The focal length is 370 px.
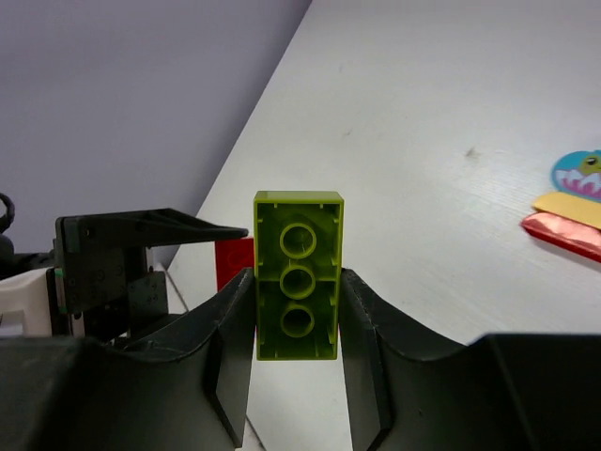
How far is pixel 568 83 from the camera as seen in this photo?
0.355 m

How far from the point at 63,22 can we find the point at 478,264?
0.693 m

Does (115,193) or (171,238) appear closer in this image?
(171,238)

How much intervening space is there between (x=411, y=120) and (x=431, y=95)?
0.038 m

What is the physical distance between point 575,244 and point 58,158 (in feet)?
2.477

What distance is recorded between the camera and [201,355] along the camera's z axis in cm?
6.7

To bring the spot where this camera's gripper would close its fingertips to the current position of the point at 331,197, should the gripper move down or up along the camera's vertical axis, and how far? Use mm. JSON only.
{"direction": "up", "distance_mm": 30}

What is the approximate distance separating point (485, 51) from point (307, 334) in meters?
0.435

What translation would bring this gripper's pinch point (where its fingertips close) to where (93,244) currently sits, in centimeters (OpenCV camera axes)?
(-12.5, -0.8, 7.7)

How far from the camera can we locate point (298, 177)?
59.6 centimetres

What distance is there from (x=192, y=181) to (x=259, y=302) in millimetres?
717

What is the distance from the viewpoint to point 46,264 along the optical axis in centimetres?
25.8

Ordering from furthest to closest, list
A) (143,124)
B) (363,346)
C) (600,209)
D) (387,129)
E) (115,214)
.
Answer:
1. (143,124)
2. (387,129)
3. (600,209)
4. (115,214)
5. (363,346)

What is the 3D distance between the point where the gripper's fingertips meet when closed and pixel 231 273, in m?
0.147

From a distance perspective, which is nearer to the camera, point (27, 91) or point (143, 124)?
point (27, 91)

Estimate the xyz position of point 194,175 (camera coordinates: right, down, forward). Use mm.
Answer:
(-223, -106, 805)

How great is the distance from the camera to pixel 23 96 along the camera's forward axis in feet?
1.945

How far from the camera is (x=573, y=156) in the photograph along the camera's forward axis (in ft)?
1.001

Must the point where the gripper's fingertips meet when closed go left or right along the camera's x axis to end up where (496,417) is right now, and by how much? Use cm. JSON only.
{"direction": "right", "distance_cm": 1.9}

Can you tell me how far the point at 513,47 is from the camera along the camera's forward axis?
40.6cm

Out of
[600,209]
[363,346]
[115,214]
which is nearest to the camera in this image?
[363,346]

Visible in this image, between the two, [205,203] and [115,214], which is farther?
[205,203]

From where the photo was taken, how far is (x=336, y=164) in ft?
1.781

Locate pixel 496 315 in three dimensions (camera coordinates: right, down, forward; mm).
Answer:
(183, 84, 337)

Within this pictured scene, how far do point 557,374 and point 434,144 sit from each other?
1.457 feet

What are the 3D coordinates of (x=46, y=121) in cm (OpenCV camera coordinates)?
(-42.7, -17.4, 62.3)

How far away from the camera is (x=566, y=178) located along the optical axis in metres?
0.303
